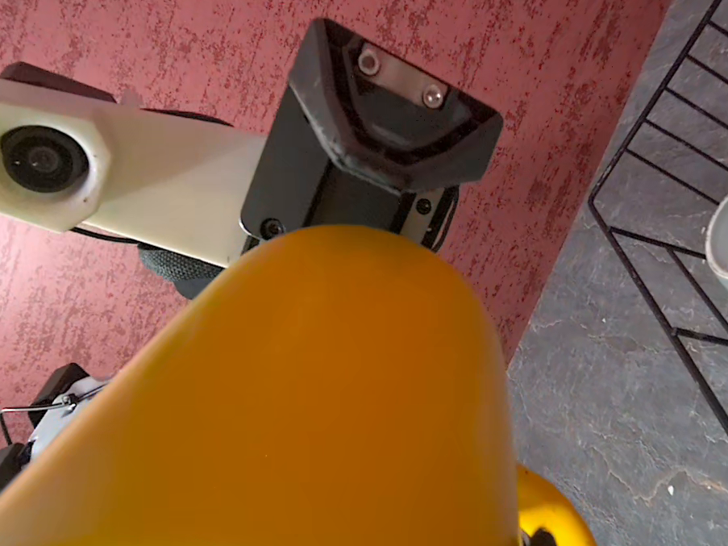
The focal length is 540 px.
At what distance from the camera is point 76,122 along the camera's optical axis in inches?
7.16

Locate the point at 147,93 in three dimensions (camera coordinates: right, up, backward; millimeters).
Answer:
(-228, 189, -678)

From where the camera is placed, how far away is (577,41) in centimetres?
67.2

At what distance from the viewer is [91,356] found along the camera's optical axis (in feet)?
2.500

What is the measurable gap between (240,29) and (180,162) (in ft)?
1.691

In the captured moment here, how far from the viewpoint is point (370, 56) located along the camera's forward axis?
16.7 centimetres

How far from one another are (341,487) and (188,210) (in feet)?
0.513

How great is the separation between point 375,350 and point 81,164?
0.138 metres

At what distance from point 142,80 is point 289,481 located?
68.5 cm

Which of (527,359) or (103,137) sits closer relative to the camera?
(103,137)

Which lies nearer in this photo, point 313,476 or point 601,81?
point 313,476

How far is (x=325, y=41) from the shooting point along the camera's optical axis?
0.160 m

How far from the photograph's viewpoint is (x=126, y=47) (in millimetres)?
664

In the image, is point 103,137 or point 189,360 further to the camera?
point 103,137

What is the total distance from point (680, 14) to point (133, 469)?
708 mm

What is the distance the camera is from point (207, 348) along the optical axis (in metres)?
0.087

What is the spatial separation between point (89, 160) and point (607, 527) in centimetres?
45.9

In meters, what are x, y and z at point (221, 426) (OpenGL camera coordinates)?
(-0.016, -0.018, -0.074)

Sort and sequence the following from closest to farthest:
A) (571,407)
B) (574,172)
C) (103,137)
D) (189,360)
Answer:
(189,360)
(103,137)
(571,407)
(574,172)

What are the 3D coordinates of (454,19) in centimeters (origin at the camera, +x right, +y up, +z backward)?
(11.6, 29.6, -66.2)

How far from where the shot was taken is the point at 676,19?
574 millimetres

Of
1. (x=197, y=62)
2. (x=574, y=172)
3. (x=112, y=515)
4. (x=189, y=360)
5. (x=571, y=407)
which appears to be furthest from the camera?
(x=574, y=172)

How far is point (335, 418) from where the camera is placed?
7.6 cm
